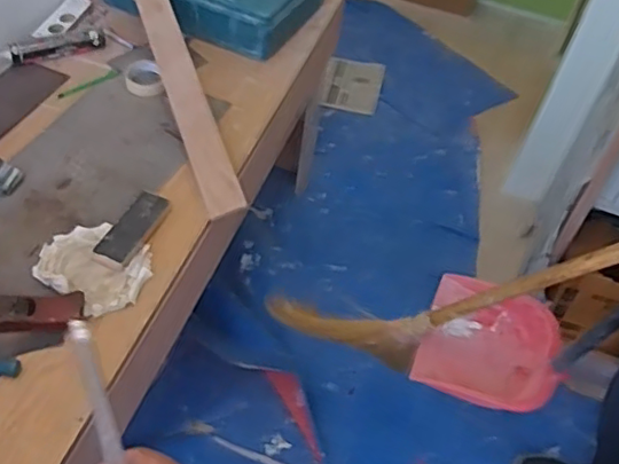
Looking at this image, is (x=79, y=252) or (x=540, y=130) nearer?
(x=79, y=252)

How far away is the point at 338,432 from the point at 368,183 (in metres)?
0.859

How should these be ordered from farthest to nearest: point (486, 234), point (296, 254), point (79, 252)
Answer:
point (486, 234), point (296, 254), point (79, 252)

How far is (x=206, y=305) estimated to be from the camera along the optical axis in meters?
1.684

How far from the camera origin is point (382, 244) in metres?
1.961

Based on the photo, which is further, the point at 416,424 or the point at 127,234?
the point at 416,424

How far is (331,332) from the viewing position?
1.370 m

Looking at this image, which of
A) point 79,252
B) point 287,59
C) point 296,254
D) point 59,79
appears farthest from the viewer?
point 296,254

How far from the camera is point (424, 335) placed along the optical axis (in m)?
1.358

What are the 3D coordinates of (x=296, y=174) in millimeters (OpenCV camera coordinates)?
(-42, -174, 2019)

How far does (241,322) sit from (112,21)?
80.4 centimetres

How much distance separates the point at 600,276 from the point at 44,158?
1.231 metres

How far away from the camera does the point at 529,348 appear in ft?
4.548

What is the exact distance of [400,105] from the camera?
8.628 feet

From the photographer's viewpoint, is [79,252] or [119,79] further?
[119,79]

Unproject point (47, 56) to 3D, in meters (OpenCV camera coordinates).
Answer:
(-0.562, -0.377, 1.367)

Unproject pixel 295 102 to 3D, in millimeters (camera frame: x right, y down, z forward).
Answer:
(-35, -301, 1544)

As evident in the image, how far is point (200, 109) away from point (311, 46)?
40.4cm

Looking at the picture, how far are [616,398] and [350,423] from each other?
56.7cm

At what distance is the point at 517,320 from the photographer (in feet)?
4.649

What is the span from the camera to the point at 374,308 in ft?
5.515

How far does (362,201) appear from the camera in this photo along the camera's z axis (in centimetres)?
208.8

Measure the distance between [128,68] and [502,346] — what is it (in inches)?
38.03
